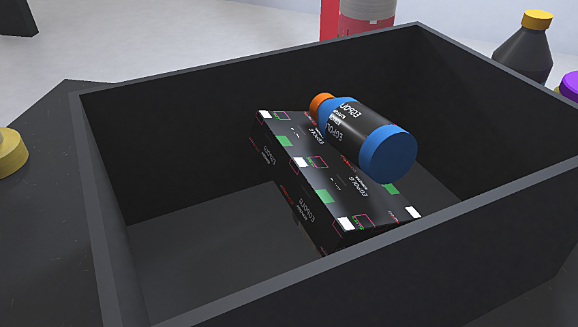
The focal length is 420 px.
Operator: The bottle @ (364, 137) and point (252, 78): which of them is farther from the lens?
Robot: Point (252, 78)
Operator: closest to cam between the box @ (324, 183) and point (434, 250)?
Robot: Point (434, 250)
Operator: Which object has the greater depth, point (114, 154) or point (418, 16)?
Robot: Point (418, 16)
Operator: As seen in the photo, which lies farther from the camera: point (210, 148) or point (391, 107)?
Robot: Point (391, 107)
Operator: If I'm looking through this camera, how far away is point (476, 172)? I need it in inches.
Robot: 18.3 in
